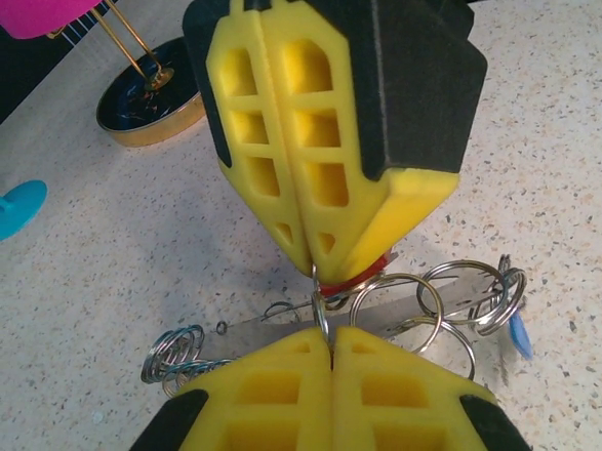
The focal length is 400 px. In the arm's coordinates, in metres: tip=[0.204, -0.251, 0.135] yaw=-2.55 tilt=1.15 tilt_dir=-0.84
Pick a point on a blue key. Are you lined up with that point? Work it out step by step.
Blue key: at (520, 332)
Going straight down, the gripper lands at: (416, 430)
Offset right in the image ≈ 0.055 m
Offset up in the image ≈ 0.037 m
Image right, in the arm's axes = (cos(yaw), sin(yaw)) = (cos(-2.55), sin(-2.55)) = (-0.830, -0.558)
Image up, in the arm's axes = (-sin(yaw), cos(yaw)) = (0.558, -0.830)
Move = offset right · image right + offset up · image up = 0.055 · (-0.830, -0.558) + 0.037 · (0.558, -0.830) = (-0.025, -0.061) m
New position = tip + move = (0.204, -0.251) + (-0.025, -0.061) = (0.179, -0.312) m
Distance to move = √((-0.025)² + (-0.061)²) = 0.066 m
Lined up (within 0.02 m)? 0.066 ≥ 0.02, so no
